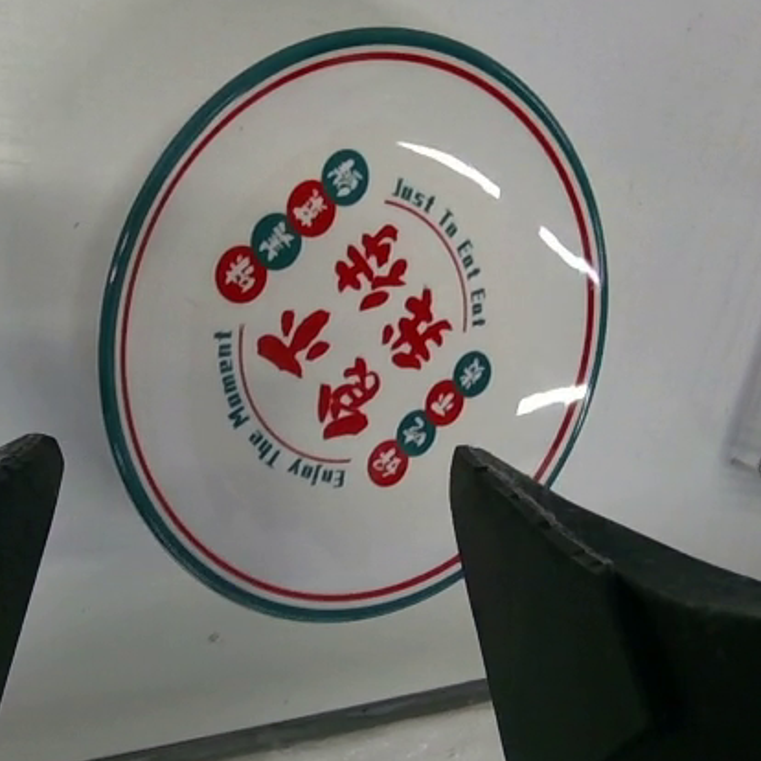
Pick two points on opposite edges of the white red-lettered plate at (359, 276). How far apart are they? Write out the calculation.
Real span: about 20.5 cm
Edge pixels: (151, 527), (549, 114)
Span in pixels = sqrt((549 - 151)^2 + (527 - 114)^2) = 574 px
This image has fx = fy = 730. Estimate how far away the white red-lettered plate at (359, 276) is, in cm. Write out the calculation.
Depth = focal length * real span / span in pixels = 730 * 20.5 / 574 = 26.1 cm
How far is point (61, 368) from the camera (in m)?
0.242
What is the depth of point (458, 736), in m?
0.352
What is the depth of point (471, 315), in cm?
28.9
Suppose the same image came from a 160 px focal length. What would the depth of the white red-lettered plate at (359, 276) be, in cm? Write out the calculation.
Depth = focal length * real span / span in pixels = 160 * 20.5 / 574 = 5.7 cm
